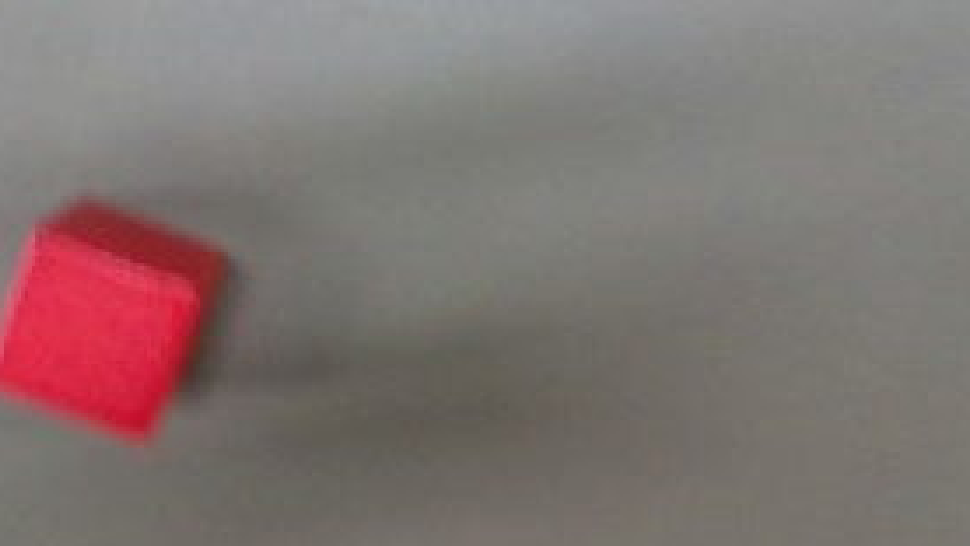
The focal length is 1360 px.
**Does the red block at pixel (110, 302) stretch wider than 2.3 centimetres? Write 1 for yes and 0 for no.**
1

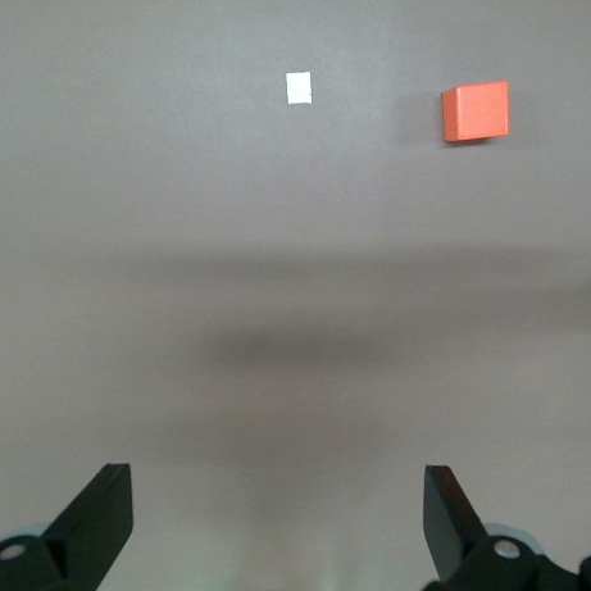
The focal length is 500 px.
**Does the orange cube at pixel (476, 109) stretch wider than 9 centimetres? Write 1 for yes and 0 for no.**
0

